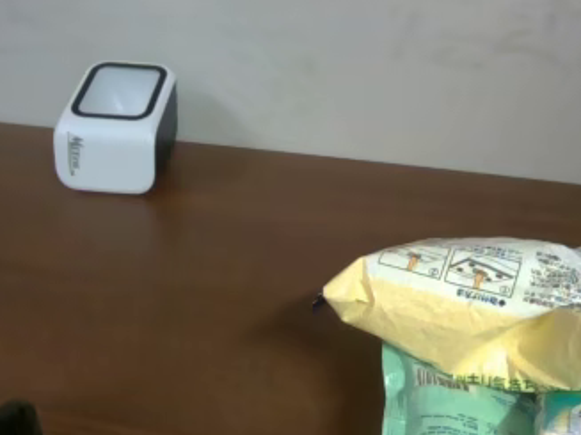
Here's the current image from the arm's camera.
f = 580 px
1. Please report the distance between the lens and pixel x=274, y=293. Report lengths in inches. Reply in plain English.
From where the picture was taken, pixel x=274, y=293 is about 16.2 in away.
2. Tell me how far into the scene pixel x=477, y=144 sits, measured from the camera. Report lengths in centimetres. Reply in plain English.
In this image, the depth of pixel x=477, y=144 is roughly 60.0 cm.
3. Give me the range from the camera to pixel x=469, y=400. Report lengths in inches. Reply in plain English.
Measured from the camera, pixel x=469, y=400 is 9.8 in away.
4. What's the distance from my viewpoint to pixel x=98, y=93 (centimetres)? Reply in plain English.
The depth of pixel x=98, y=93 is 55.3 cm.
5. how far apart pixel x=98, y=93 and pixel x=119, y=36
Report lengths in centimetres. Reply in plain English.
The actual distance between pixel x=98, y=93 and pixel x=119, y=36 is close to 9.3 cm.
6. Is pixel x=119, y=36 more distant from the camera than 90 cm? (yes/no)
No
